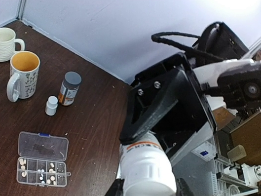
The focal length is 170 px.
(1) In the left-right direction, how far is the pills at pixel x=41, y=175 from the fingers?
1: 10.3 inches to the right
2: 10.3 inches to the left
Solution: 2
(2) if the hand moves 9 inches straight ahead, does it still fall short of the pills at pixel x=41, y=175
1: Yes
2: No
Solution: 2
